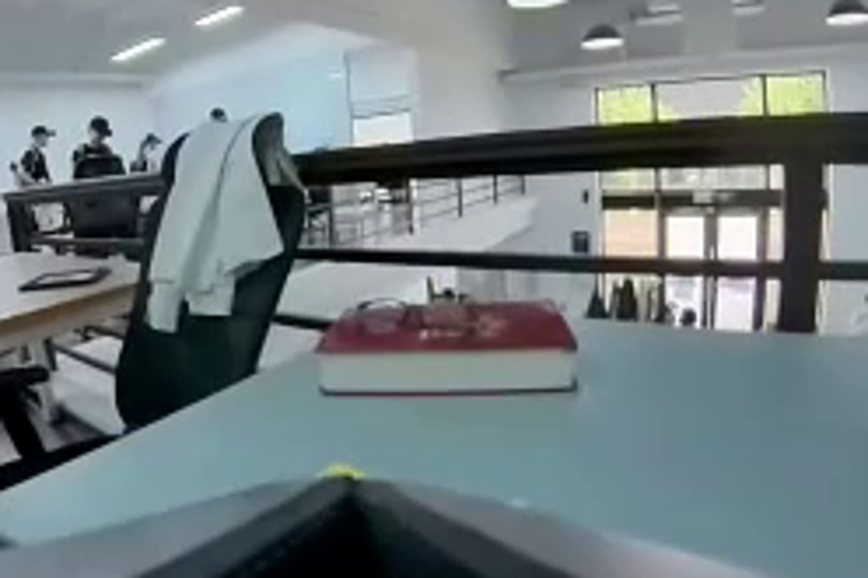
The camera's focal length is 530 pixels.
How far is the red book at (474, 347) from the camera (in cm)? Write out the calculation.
Actual size ≈ 26.7 cm
Edge pixels: (319, 352), (574, 345)
Size in pixels = sqrt((574 - 319)^2 + (352 - 345)^2) = 255 px
Distance from the camera = focal length * actual size / size in pixels = 530 * 26.7 / 255 = 55.5 cm
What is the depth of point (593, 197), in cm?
683.3
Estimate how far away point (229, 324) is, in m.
0.920
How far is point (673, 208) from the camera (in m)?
6.379
